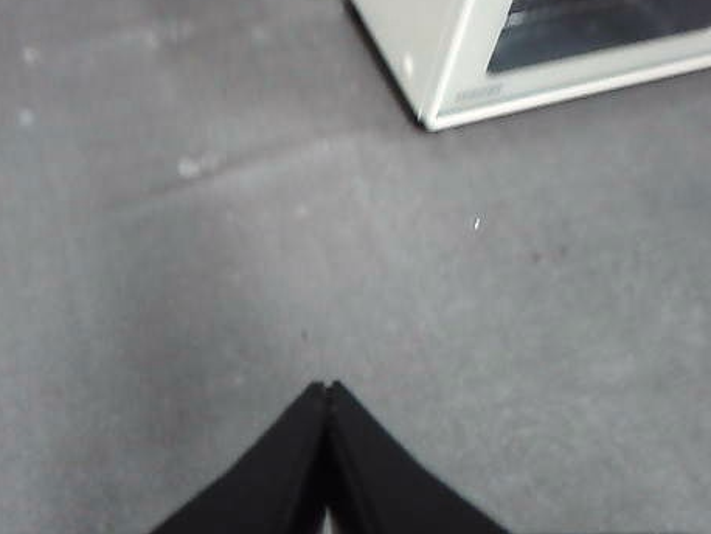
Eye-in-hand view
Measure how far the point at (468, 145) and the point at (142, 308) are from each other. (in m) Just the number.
0.299
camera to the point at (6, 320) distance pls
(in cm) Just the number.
46.7
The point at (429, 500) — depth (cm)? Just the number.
8.7
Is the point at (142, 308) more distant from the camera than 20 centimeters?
yes
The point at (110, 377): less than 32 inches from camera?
yes
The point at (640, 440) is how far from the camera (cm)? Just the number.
48.1
